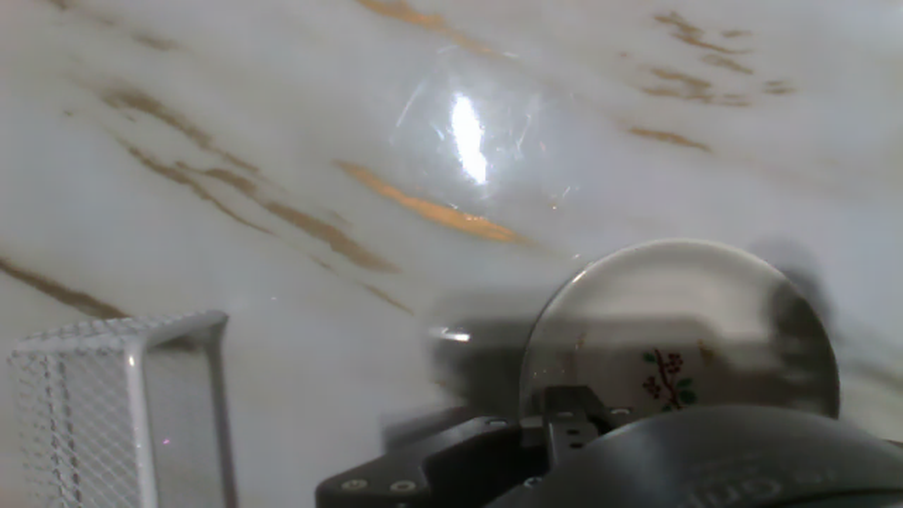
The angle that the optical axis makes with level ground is 88°.
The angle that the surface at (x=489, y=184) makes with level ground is 0°.
